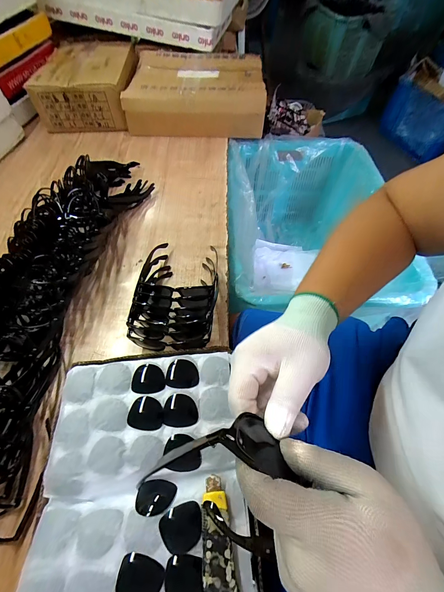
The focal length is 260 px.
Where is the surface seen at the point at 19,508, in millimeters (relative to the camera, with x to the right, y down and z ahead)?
(-290, 305, 370)

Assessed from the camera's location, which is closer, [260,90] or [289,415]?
[289,415]

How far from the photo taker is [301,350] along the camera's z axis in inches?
8.90

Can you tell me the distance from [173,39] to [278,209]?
69.0 cm

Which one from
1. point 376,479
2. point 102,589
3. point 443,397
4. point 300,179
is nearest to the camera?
point 376,479

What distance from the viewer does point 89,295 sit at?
567 mm

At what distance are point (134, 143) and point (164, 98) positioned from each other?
15.8cm

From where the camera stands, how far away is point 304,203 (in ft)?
3.785

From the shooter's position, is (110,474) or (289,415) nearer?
(289,415)

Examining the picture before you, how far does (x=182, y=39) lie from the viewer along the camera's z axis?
2.961 feet

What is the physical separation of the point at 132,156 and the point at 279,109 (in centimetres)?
95.5

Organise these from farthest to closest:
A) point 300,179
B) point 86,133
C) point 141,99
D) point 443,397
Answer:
point 300,179 > point 86,133 > point 141,99 > point 443,397

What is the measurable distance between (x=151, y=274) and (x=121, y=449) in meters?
0.334

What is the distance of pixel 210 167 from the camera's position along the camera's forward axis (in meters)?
0.794

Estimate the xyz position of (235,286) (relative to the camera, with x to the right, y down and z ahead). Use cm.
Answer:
(3.2, -2.1, 61.5)

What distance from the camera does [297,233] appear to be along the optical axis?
4.027 ft

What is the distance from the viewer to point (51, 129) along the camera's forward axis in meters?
0.886

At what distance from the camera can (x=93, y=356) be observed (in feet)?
1.605

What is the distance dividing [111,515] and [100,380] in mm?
178

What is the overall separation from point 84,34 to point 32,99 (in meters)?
0.339

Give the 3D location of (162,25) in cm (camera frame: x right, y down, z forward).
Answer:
(-19.2, -86.9, 86.3)

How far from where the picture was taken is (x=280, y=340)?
0.234 metres

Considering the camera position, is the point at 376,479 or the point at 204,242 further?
the point at 204,242
